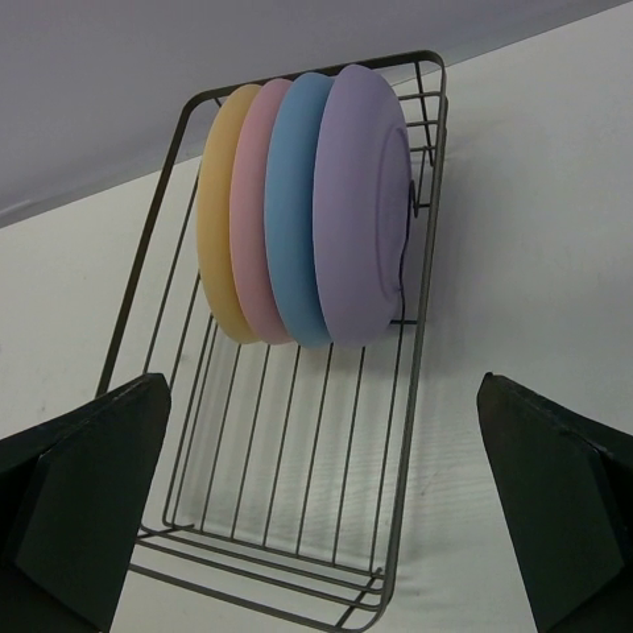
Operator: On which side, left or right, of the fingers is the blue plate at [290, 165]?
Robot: left
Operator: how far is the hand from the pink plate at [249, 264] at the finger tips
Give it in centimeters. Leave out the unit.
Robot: 18.0
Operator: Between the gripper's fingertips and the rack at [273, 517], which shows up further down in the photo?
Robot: the rack at [273, 517]
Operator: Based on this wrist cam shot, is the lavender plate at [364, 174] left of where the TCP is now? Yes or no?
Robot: no
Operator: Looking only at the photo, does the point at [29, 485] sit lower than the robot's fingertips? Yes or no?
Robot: yes
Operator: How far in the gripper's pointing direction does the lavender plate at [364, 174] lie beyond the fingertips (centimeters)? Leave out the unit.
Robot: 17.4
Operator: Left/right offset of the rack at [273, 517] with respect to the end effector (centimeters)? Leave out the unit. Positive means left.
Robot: 3.9
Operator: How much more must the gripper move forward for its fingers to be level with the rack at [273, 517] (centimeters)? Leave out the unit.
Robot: 7.2
